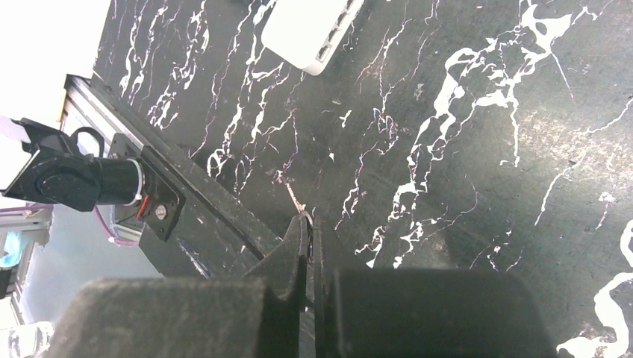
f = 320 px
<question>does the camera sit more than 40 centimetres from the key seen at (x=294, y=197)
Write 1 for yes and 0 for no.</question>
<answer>0</answer>
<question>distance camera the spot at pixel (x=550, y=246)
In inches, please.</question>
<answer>Maybe 7.8 inches.</answer>
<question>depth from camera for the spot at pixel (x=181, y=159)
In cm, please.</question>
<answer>Approximately 41.0 centimetres.</answer>
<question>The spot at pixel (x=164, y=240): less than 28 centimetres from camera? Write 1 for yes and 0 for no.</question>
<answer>0</answer>
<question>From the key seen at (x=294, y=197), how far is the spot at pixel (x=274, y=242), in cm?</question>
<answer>Straight line: 5.2 centimetres.</answer>
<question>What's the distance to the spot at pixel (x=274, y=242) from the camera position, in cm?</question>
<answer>Around 32.4 centimetres.</answer>
